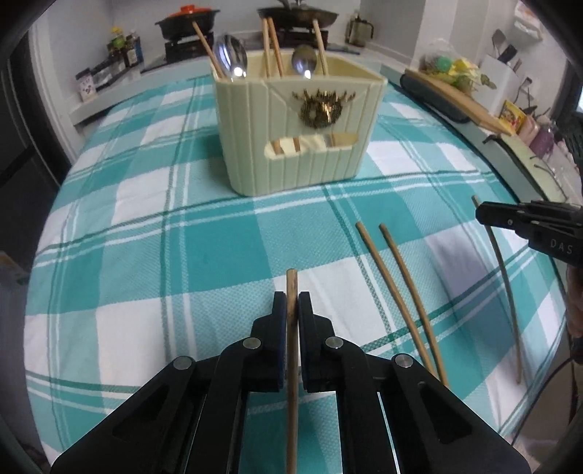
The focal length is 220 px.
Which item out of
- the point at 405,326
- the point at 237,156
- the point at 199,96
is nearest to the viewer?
the point at 405,326

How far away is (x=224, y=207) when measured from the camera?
0.729ft

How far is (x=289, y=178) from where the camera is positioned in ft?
0.734

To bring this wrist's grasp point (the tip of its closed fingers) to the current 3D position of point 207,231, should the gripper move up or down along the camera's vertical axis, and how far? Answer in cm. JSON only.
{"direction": "up", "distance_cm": 4.4}

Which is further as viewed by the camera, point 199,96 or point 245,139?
point 199,96

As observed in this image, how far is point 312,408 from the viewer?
128 mm

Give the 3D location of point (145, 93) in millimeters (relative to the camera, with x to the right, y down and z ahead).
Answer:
(-400, -411, 428)

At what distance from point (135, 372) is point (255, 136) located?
8.67 inches

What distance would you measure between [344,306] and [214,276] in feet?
0.361

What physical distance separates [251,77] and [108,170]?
25.9 centimetres

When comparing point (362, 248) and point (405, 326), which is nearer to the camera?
point (405, 326)

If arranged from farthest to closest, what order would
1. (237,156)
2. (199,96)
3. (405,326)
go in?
(199,96), (237,156), (405,326)

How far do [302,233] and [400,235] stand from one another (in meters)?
0.103

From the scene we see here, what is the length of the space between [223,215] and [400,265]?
7.06 inches

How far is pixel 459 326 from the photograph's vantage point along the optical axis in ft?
0.530

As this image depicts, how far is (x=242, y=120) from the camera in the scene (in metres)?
0.155

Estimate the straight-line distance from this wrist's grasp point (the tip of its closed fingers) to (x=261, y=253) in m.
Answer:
0.074

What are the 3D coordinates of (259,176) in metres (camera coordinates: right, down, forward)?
(-0.029, -0.062, 0.208)

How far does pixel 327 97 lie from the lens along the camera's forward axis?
0.507 feet

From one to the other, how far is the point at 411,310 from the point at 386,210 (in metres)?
0.113

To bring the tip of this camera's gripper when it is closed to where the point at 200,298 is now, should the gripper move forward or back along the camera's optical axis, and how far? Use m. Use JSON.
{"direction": "forward", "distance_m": 0.039}

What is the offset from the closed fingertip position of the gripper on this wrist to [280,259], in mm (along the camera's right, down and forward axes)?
(-8, -19, 63)

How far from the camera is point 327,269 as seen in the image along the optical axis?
7.50 inches

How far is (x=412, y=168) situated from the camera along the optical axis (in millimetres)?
284

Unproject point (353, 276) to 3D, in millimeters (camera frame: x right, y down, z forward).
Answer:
(55, 30, 187)

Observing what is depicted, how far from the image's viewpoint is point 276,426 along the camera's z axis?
0.393 feet

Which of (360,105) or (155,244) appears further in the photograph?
(155,244)
